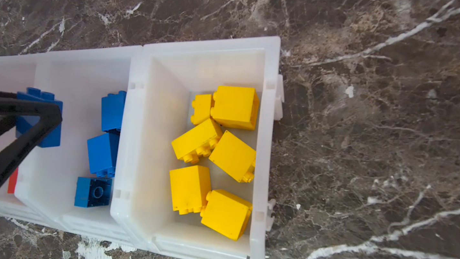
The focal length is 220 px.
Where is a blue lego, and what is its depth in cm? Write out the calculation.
Position in the image: (92, 189)
Edges: (92, 206), (93, 178)
Size in the image = sqrt((93 - 92)^2 + (206 - 178)^2) = 28 px
Physical size ≈ 3.1 cm
Depth = focal length * physical size / size in the image = 220 * 3.1 / 28 = 24.4 cm
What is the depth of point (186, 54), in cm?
18.1
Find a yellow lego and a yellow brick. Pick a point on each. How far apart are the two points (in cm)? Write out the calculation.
Yellow lego: at (227, 212), depth ≈ 20.2 cm
Yellow brick: at (233, 155), depth ≈ 20.6 cm
Offset across the image ≈ 4.9 cm
Depth offset = 20.6 - 20.2 = 0.4 cm
Distance = sqrt(offset across the image^2 + depth offset^2) = sqrt(4.9^2 + 0.4^2) = 4.9 cm
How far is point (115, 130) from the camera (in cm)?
26.0
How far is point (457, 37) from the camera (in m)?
0.197
